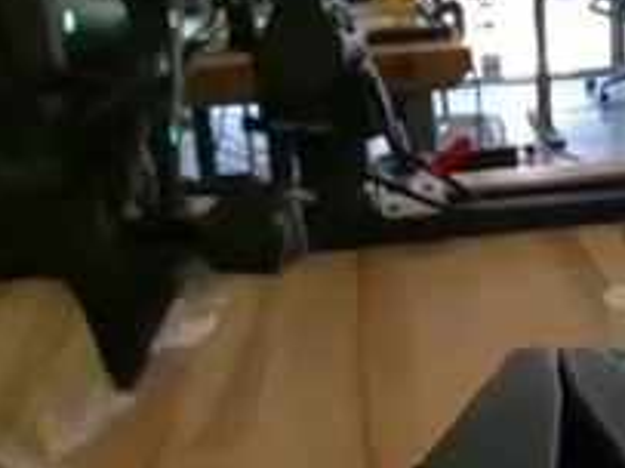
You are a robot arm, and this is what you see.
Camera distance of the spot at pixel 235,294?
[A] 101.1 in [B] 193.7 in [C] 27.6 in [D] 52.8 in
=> C
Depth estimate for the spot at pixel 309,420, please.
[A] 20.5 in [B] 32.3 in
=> A
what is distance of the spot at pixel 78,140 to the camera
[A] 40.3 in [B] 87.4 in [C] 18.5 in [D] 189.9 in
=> C
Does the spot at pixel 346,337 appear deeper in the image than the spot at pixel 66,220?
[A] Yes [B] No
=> A
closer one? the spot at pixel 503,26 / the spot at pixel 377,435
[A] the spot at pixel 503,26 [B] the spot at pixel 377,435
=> B
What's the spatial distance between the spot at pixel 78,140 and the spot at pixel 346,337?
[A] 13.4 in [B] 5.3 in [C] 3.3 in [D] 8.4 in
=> D
